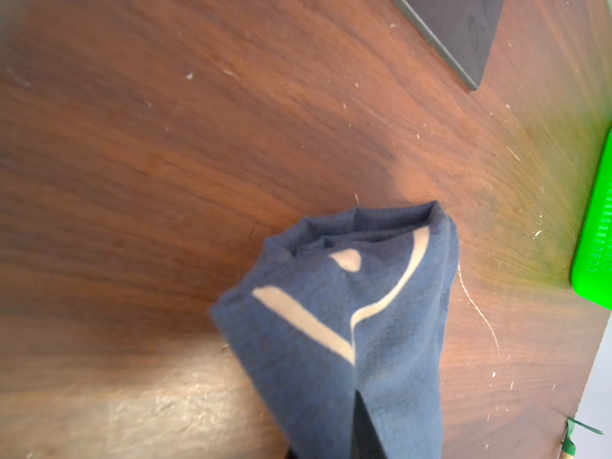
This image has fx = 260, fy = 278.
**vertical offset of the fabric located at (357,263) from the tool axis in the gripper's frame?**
up 35 mm

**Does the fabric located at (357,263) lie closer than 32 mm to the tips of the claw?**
no

